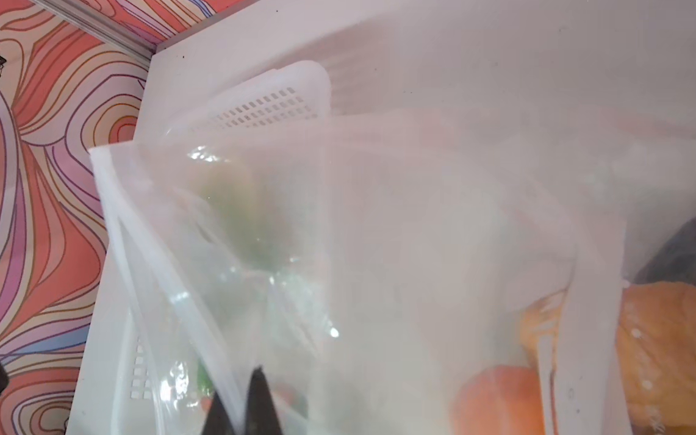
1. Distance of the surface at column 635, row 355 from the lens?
It's roughly 239 millimeters from the lens.
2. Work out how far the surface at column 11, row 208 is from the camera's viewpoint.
Close to 599 millimeters.
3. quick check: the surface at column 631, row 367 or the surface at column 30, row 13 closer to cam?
The surface at column 631, row 367 is closest.
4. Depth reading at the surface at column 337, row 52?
Approximately 491 millimeters.
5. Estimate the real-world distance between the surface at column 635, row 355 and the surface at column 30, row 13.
Estimated: 894 millimeters.
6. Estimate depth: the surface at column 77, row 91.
About 684 millimeters from the camera.
